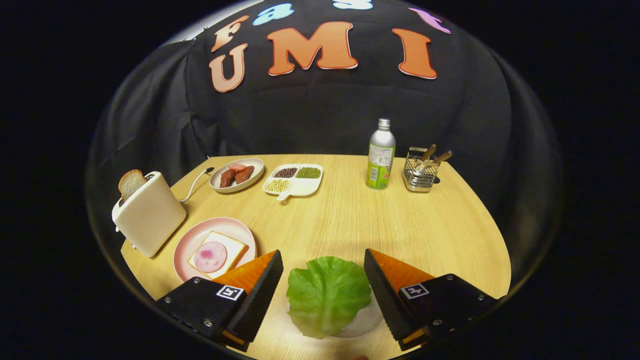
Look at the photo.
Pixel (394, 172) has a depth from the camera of 18.9 inches.
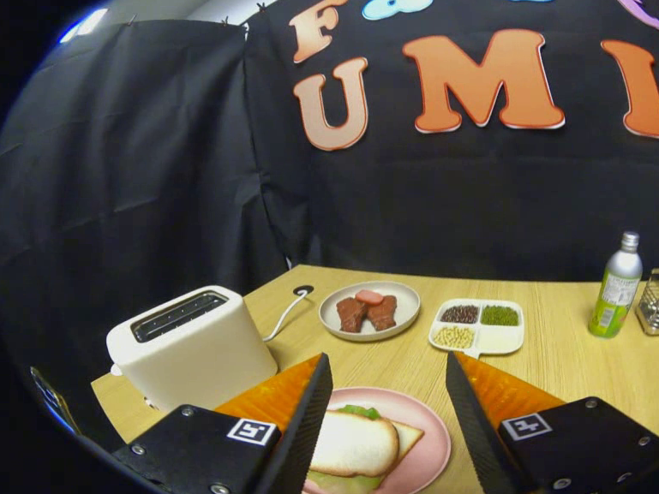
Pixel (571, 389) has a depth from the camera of 8.7 inches.
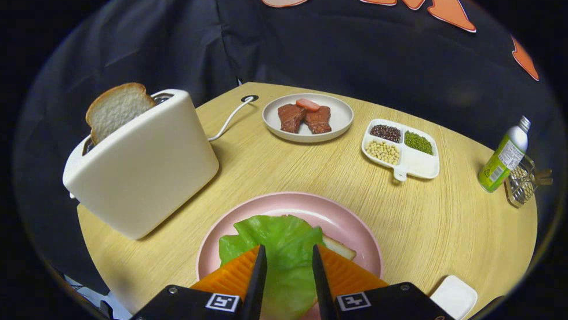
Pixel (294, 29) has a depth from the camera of 23.5 inches.
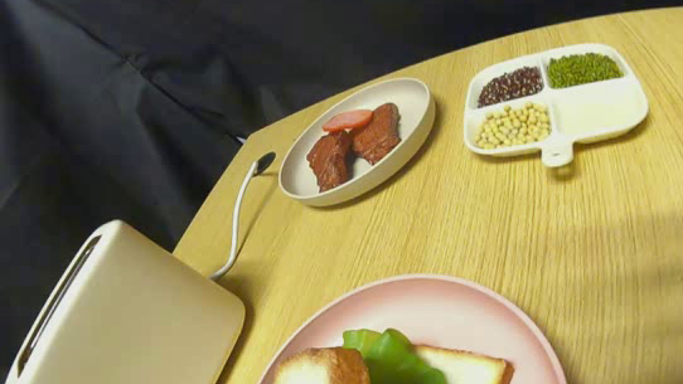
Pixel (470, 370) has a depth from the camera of 7.0 inches.
